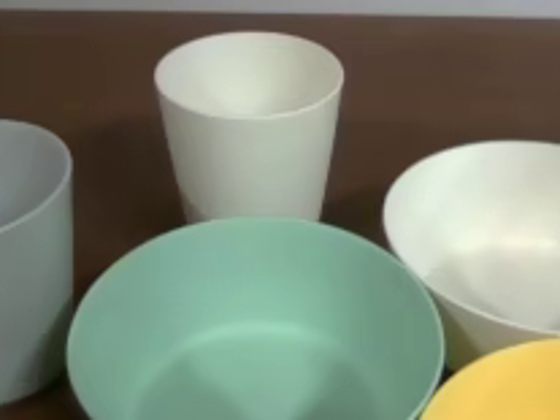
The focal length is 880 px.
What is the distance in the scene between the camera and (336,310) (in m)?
0.33

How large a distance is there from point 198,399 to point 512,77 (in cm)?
31.2

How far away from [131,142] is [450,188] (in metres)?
0.19

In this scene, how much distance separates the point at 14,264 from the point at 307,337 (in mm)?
116

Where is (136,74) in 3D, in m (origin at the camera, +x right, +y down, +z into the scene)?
(-0.090, -0.085, 0.543)

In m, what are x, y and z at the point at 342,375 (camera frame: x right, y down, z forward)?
(0.022, 0.059, 0.323)

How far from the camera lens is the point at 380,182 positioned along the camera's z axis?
0.44 meters

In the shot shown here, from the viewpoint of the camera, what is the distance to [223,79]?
0.38 m

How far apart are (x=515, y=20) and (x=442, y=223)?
28.0cm

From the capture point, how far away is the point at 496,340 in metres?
0.29

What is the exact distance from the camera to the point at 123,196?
1.420 feet

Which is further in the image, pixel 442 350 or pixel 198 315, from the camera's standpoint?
pixel 198 315

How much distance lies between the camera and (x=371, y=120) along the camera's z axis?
1.611 feet

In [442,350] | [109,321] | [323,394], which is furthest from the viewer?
[323,394]

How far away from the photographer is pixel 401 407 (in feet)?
0.95

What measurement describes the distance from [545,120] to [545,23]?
0.450ft

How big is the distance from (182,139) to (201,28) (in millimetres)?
278

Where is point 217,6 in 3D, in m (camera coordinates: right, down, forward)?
(-0.045, -0.146, 0.623)

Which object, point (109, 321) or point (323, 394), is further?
point (323, 394)

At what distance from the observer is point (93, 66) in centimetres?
55.5

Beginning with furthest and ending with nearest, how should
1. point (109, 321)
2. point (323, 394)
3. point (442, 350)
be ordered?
point (323, 394) → point (109, 321) → point (442, 350)

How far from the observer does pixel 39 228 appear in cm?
27.7
